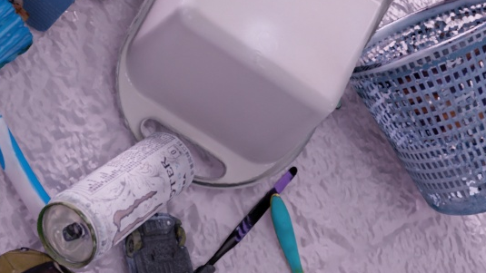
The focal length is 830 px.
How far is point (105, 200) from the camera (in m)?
0.650
